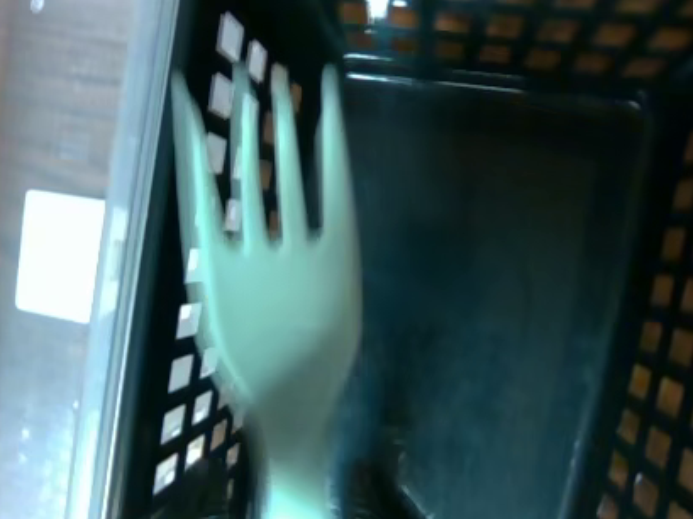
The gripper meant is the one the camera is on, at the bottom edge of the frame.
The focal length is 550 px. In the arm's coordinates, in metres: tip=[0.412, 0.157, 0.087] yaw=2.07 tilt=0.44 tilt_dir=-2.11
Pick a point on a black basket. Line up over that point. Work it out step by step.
Black basket: at (588, 392)
Spot straight below the gripper: (350, 389)
Error right in the image ≈ 0.072 m
Error up in the image ≈ 0.004 m
Image right, in the arm's axes = (cos(yaw), sin(yaw)) = (cos(2.07), sin(2.07)) = (-0.479, 0.878)
Image up, in the arm's axes = (-sin(yaw), cos(yaw)) = (-0.878, -0.479)
Move = error right * image right + error up * image up = 0.072 * (-0.479, 0.878) + 0.004 * (-0.878, -0.479) = (-0.038, 0.061) m
Target = tip + move = (0.412, 0.157) + (-0.038, 0.061) = (0.374, 0.218) m
Length of the move = sqrt((-0.038)^2 + 0.061^2) = 0.072 m
Lined up before moving (within 0.02 m)? 0.072 >= 0.02, so no
